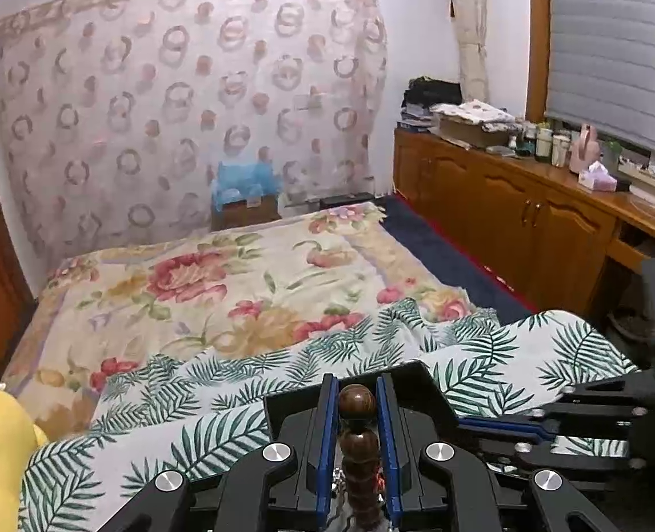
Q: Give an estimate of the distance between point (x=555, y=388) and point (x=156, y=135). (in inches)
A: Approximately 78.2 inches.
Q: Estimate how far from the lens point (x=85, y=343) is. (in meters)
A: Approximately 0.753 meters.
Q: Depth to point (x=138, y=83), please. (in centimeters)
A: Approximately 148.5 centimeters.
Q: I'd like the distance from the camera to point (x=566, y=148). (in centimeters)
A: Approximately 131.2 centimeters.
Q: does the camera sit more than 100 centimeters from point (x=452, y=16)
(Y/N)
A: Y.
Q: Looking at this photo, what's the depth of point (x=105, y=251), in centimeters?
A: Approximately 116.4 centimeters.
